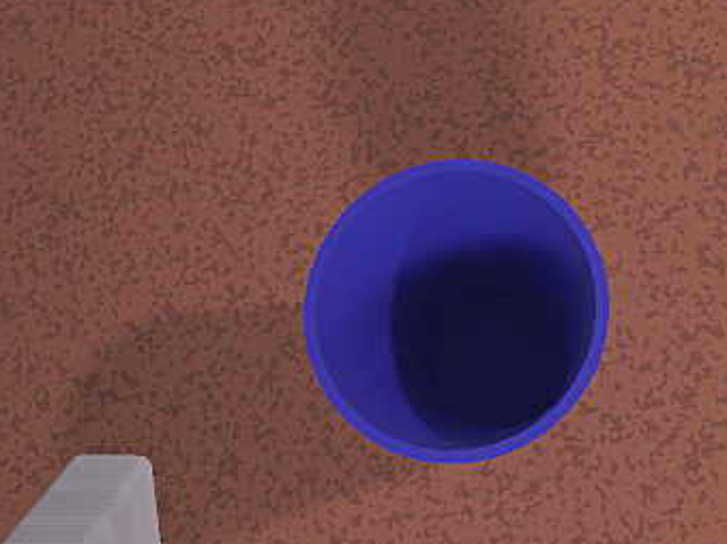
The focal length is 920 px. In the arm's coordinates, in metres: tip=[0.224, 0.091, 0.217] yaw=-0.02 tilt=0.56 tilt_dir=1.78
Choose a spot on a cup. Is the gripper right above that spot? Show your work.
Cup: at (455, 311)
Spot straight below the gripper: (567, 499)
Error right in the image ≈ -0.036 m
Error up in the image ≈ 0.063 m
Image right, in the arm's axes = (cos(yaw), sin(yaw)) = (cos(-0.02), sin(-0.02)) = (1.000, -0.020)
Image up, in the arm's axes = (-sin(yaw), cos(yaw)) = (0.020, 1.000)
Move = error right × image right + error up × image up = -0.036 × (1.000, -0.020) + 0.063 × (0.020, 1.000) = (-0.035, 0.064) m
New position = tip + move = (0.224, 0.091) + (-0.035, 0.064) = (0.189, 0.155) m
Distance to move = √((-0.035)² + 0.064²) = 0.073 m
Lined up (within 0.02 m)? 0.073 ≥ 0.02, so no
